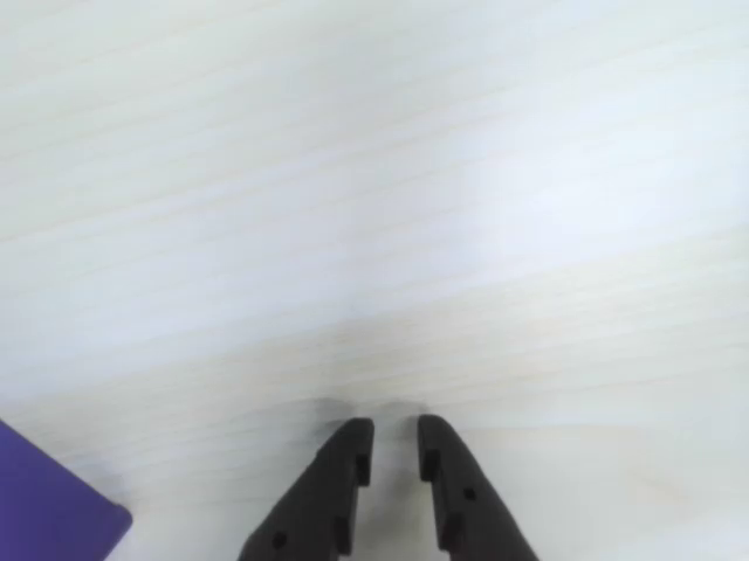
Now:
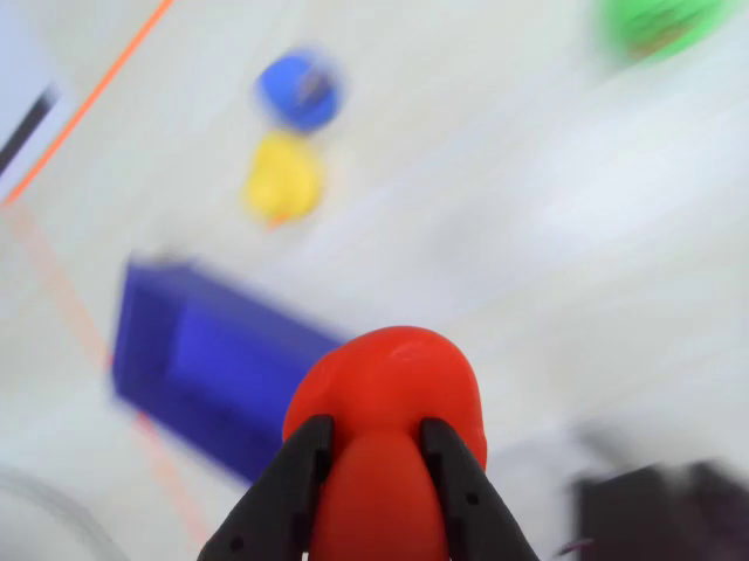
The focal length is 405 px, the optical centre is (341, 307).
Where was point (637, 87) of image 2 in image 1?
out of view
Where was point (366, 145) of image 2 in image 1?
out of view
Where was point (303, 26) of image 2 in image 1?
out of view
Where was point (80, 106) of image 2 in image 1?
out of view
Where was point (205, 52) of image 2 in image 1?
out of view
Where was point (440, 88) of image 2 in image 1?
out of view
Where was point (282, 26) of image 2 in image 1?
out of view
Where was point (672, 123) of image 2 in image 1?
out of view
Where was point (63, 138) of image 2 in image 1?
out of view
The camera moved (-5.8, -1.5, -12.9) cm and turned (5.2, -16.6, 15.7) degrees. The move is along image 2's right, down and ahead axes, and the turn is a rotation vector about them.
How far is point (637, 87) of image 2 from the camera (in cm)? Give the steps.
Same point in image 1: out of view, so can't triangulate
Estimated depth ≈ 23.0 cm
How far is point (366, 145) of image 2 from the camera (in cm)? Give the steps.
Same point in image 1: out of view, so can't triangulate
Estimated depth ≈ 29.6 cm
